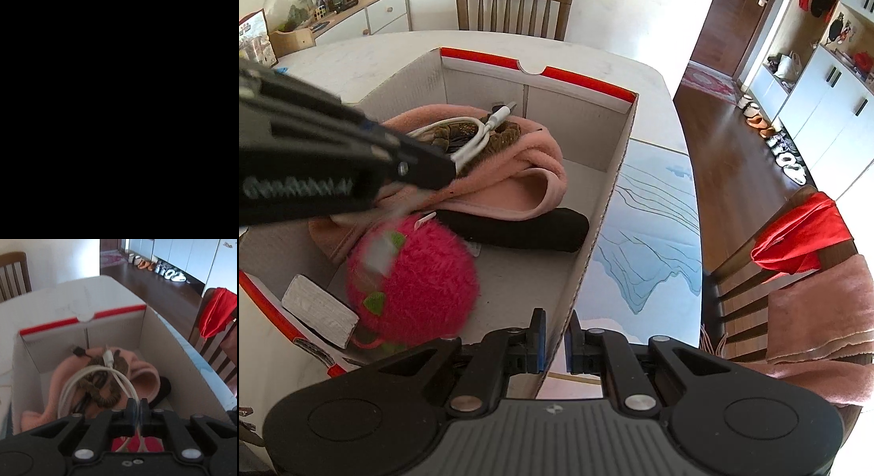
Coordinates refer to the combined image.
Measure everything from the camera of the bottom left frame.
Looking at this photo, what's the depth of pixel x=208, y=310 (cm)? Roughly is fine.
Around 55 centimeters
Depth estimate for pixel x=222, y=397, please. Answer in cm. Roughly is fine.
Around 29 centimeters
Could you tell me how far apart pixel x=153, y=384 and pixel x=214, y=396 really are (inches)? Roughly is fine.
Around 3 inches
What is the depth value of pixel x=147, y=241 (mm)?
Around 2250 millimeters
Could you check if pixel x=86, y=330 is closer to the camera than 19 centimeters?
No
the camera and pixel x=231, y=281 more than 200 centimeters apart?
No
